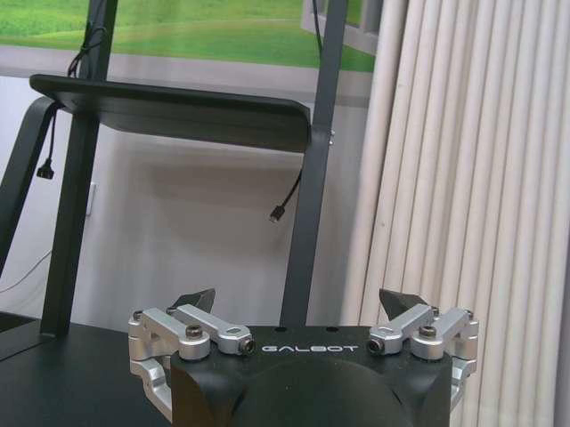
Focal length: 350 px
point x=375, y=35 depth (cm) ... 80.3
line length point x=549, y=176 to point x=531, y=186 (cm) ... 3.4
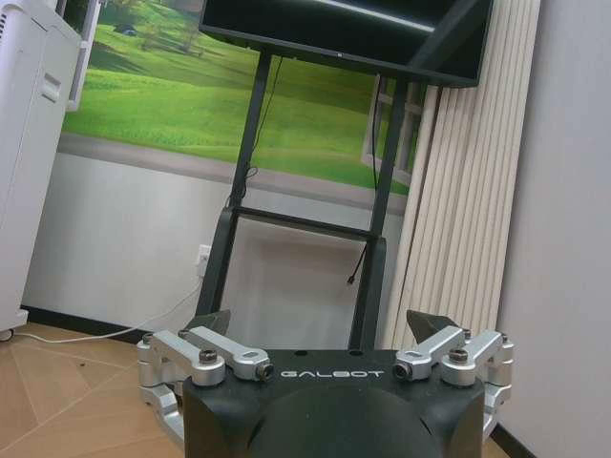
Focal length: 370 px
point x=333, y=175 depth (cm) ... 145.9
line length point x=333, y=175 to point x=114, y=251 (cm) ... 91.3
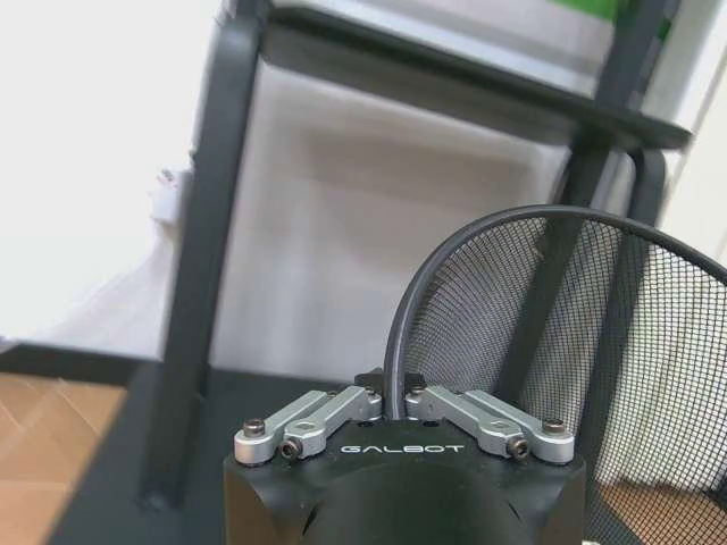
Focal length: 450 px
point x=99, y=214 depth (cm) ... 68.7
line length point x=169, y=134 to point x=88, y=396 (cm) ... 44.2
